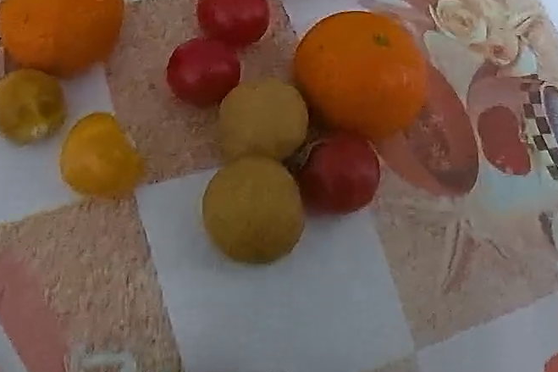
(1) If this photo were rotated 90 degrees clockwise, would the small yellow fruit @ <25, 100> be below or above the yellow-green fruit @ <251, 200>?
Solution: above
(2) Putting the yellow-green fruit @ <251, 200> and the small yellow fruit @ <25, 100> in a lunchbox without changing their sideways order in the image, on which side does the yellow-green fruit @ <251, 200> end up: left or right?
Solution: right
